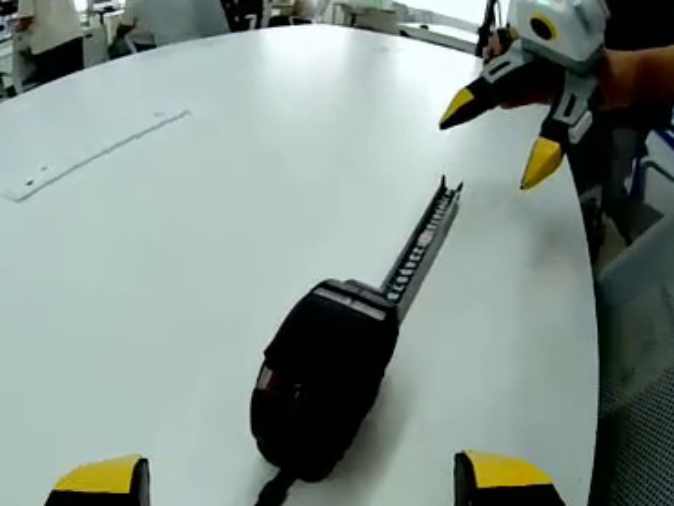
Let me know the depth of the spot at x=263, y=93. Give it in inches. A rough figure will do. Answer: 25 in.
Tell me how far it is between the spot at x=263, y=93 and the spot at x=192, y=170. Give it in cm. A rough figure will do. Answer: 30 cm.
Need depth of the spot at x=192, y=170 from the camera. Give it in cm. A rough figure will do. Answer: 40 cm.
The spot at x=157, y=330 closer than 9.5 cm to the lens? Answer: No.
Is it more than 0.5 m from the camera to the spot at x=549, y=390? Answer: No.
